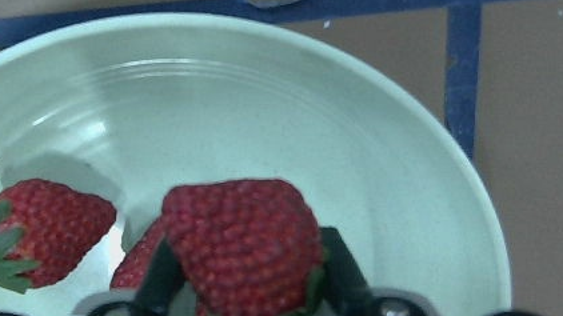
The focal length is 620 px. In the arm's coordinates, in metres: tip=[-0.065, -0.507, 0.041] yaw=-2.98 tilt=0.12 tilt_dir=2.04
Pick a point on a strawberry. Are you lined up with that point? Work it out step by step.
Strawberry: pixel (39, 227)
Spot straight below the gripper: (250, 264)
Offset right in the picture ≈ -0.056 m
Offset up in the picture ≈ 0.007 m
Picture right, in the arm's axes = (cos(yaw), sin(yaw)) = (cos(-2.98), sin(-2.98)) = (-0.987, -0.161)
Picture up, in the arm's axes = (-sin(yaw), cos(yaw)) = (0.161, -0.987)
Move = offset right * picture right + offset up * picture up = -0.056 * (-0.987, -0.161) + 0.007 * (0.161, -0.987) = (0.056, 0.002) m
New position = tip + move = (-0.065, -0.507) + (0.056, 0.002) = (-0.009, -0.505) m
Distance to move = sqrt(0.056^2 + 0.002^2) = 0.056 m
Lined up (within 0.02 m)? 0.056 >= 0.02, so no
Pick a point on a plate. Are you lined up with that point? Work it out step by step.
Plate: pixel (124, 108)
Spot straight below the gripper: (250, 264)
Offset right in the picture ≈ -0.033 m
Offset up in the picture ≈ 0.033 m
Picture right, in the arm's axes = (cos(yaw), sin(yaw)) = (cos(-2.98), sin(-2.98)) = (-0.987, -0.161)
Picture up, in the arm's axes = (-sin(yaw), cos(yaw)) = (0.161, -0.987)
Move = offset right * picture right + offset up * picture up = -0.033 * (-0.987, -0.161) + 0.033 * (0.161, -0.987) = (0.038, -0.027) m
New position = tip + move = (-0.065, -0.507) + (0.038, -0.027) = (-0.027, -0.534) m
Distance to move = sqrt(0.038^2 + (-0.027)^2) = 0.047 m
Lined up (within 0.02 m)? 0.047 >= 0.02, so no
